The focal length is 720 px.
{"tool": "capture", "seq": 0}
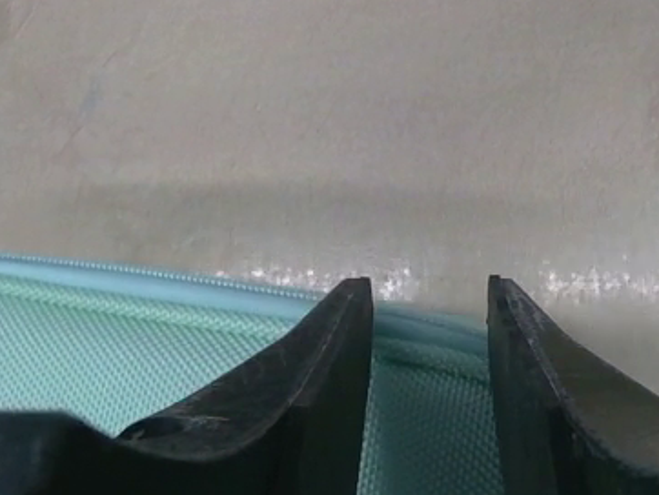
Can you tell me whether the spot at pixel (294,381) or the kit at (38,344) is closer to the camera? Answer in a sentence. The spot at pixel (294,381) is the nearer one.
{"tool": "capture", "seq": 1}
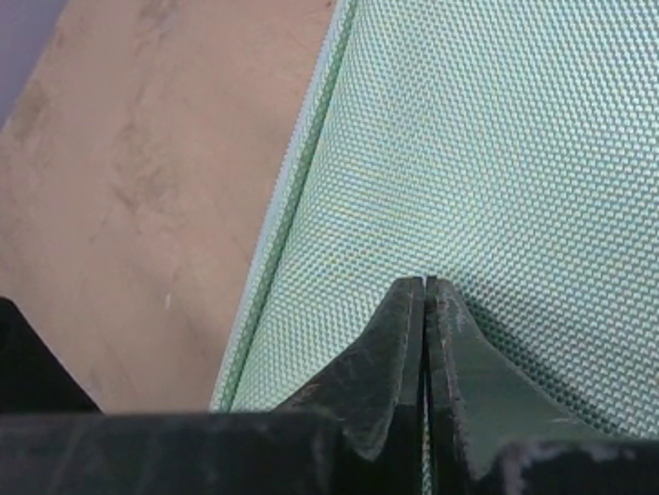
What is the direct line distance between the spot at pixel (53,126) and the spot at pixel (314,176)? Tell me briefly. Straight line: 375mm.
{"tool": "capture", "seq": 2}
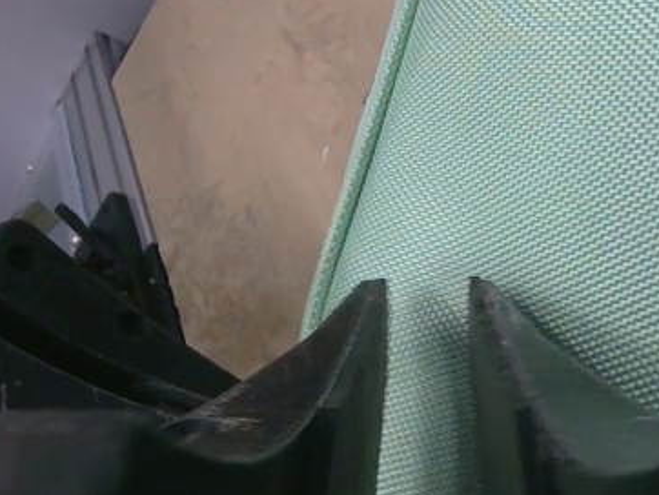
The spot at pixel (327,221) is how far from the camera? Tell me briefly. Roughly 338mm from the viewpoint.
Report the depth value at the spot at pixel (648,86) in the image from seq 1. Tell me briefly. Roughly 118mm.
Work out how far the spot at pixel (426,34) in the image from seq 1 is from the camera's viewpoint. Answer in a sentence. Its depth is about 154mm.
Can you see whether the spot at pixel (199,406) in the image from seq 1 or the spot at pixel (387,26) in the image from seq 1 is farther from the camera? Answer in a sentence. It would be the spot at pixel (199,406) in the image from seq 1.
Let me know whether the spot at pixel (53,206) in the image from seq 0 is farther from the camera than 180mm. Yep
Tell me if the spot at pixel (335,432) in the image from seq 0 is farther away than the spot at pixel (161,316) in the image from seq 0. Nope
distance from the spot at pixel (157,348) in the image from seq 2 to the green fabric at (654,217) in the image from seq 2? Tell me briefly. 135mm
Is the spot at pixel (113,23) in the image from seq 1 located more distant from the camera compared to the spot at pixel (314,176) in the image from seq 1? Yep
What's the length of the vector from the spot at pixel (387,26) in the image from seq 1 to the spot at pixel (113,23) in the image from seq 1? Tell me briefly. About 361mm apart.
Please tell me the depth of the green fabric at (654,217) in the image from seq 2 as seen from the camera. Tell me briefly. 117mm or so.
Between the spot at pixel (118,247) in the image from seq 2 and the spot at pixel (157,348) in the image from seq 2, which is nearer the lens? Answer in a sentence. Pretty sure it's the spot at pixel (157,348) in the image from seq 2.
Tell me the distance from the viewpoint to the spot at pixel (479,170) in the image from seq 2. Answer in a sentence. Its depth is about 149mm.
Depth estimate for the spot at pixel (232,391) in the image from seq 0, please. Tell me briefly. 90mm or so.
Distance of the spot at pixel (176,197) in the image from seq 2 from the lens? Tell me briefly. Looks like 465mm.
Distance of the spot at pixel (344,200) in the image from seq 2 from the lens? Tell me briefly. Roughly 180mm from the viewpoint.
